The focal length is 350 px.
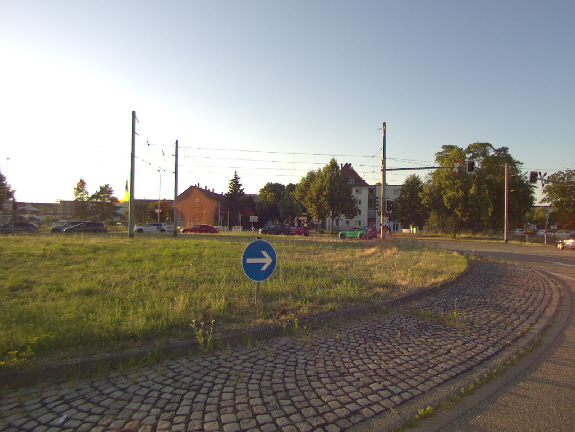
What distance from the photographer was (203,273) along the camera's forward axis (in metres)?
7.50

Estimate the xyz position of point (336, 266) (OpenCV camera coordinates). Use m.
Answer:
(1.26, 1.25, 9.03)

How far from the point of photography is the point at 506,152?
4953cm

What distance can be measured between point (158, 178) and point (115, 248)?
5348cm

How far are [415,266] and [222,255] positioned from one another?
5560 mm

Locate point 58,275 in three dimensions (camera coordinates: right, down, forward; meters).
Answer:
(-4.48, 1.12, 7.07)

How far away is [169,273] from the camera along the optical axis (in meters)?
7.22

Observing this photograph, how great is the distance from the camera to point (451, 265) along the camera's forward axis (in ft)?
33.2

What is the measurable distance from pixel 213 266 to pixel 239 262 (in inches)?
137

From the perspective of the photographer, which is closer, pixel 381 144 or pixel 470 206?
pixel 381 144

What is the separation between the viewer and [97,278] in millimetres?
6528

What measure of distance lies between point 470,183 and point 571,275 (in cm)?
3519

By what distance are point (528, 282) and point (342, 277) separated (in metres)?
4.77

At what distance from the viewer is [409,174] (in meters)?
60.7

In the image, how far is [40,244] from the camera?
39.1 feet

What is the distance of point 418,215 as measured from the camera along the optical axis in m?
58.7

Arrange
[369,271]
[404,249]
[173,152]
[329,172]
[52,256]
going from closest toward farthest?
[369,271]
[52,256]
[404,249]
[173,152]
[329,172]

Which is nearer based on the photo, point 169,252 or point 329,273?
point 329,273

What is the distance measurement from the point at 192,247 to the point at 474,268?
30.2ft

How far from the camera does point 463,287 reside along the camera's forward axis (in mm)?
7382

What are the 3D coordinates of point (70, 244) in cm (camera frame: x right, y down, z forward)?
(-745, 96, 1241)

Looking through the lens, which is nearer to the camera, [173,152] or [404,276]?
[404,276]

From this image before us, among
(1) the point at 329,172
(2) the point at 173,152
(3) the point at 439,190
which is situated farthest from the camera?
(1) the point at 329,172
